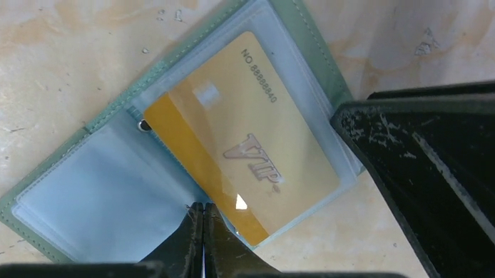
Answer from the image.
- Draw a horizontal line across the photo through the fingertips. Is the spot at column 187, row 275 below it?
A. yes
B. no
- A
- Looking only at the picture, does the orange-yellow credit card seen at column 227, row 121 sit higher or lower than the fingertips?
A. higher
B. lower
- A
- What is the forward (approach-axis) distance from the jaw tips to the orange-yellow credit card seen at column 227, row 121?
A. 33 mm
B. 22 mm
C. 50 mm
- B
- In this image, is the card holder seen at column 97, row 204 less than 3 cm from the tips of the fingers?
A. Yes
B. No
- B
